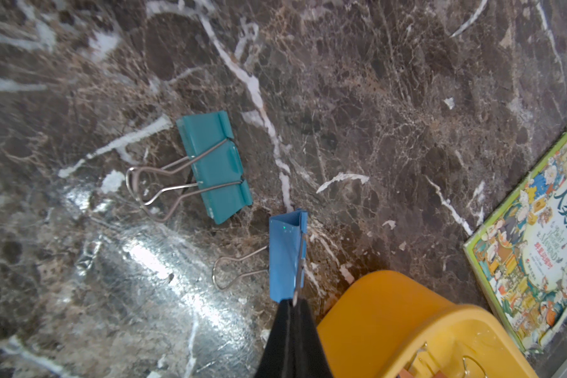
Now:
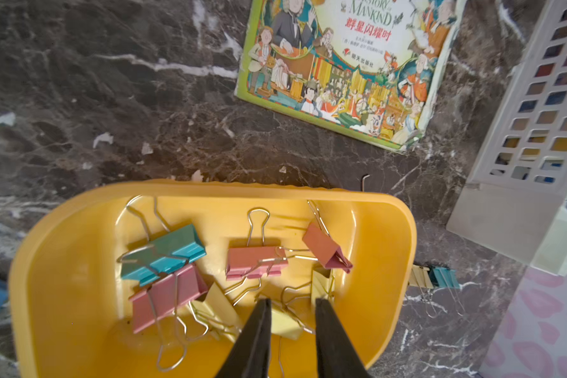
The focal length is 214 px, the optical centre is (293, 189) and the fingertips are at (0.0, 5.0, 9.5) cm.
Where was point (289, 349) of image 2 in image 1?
out of view
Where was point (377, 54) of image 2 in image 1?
[540, 274]
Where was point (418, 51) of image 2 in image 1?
[560, 288]
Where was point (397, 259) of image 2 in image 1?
out of view
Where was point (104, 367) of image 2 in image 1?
out of view
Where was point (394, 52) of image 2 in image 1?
[548, 279]
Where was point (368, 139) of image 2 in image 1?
[509, 330]
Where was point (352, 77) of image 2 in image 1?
[522, 279]
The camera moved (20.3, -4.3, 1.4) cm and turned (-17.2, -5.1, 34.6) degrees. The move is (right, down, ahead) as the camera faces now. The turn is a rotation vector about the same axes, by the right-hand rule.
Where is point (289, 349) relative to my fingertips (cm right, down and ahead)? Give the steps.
Match in image 1: out of view, so can't triangulate
Estimated depth ≈ 20.5 cm
Right of the camera ≈ -0.4 cm
Down from the camera ≈ 14.3 cm
From the fingertips = (right, down, depth) - fingertips = (-0.4, 14.3, 20.5) - (0.0, 5.0, 9.5) = (-0.4, 9.3, 11.0) cm
Between the fingers? no
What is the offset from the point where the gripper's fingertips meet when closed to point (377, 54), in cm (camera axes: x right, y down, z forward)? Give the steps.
Match in image 1: (540, 274)
Lens distortion: small
Corrected for the turn = (540, 274) rotated by (17.2, 5.1, -34.6) degrees = (585, 34)
Parallax in x = 585 - 377 = 208 px
Pixels from centre = 585 - 293 = 292 px
Depth = (focal length × move right - pixels from centre × move ahead) / parallax = (214 × 20.3 - 292 × 1.4) / 208 = (4344.2 - 408.8) / 208 = 3935.4 / 208 = 18.9 cm
Right of the camera ≈ 7.5 cm
Down from the camera ≈ -11.2 cm
From the fingertips = (right, down, depth) - fingertips = (7.5, -11.2, 18.9) - (0.0, 5.0, 9.5) = (7.5, -16.2, 9.4) cm
Between the fingers? no
